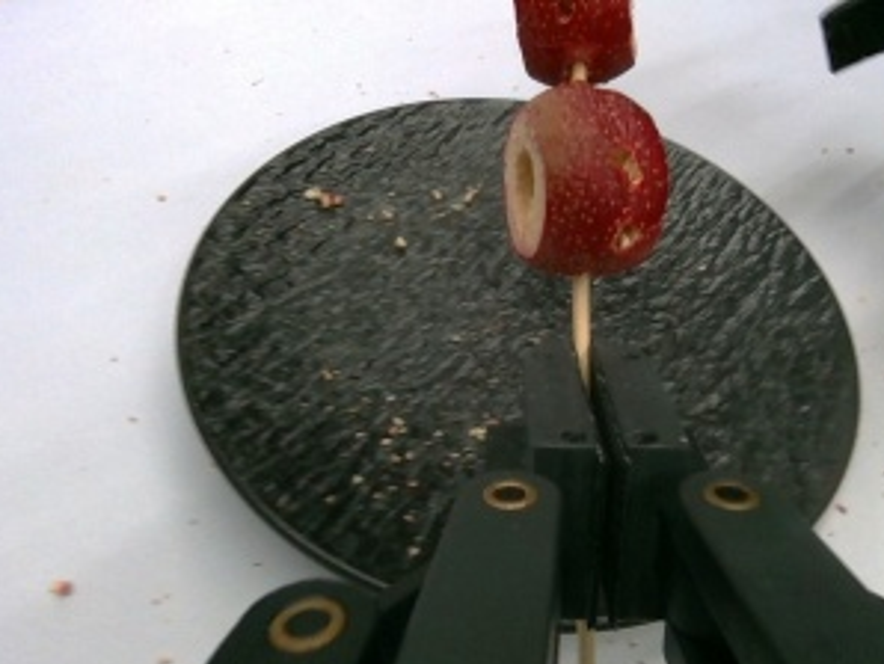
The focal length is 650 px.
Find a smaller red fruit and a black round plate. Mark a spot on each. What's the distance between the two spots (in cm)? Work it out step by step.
Smaller red fruit: pixel (585, 152), depth ~ 8.1 cm
Black round plate: pixel (366, 309), depth ~ 20.4 cm
Gap across the image ~ 5.7 cm
Depth gap = 20.4 - 8.1 = 12.3 cm
Straight-line distance = sqrt(gap across the image**2 + depth gap**2) = sqrt(5.7**2 + 12.3**2) = 13.6 cm
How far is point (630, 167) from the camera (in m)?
0.081
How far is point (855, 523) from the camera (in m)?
0.193
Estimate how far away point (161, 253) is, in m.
0.222
